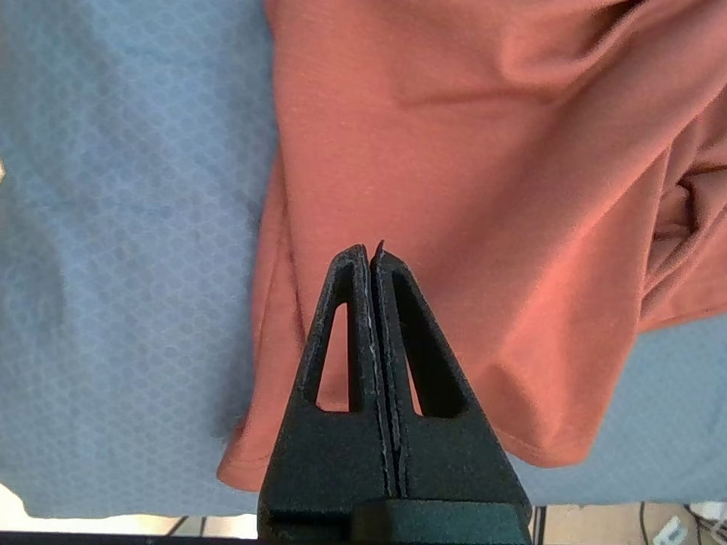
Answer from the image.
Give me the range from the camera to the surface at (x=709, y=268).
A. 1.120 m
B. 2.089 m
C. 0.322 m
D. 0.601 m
C
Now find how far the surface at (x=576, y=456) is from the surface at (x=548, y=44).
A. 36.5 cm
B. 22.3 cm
B
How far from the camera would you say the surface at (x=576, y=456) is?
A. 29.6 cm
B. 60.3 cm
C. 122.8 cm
A
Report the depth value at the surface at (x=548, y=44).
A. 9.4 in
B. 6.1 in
A
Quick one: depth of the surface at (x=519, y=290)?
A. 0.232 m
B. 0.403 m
A
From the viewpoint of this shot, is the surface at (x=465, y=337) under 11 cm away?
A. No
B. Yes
A
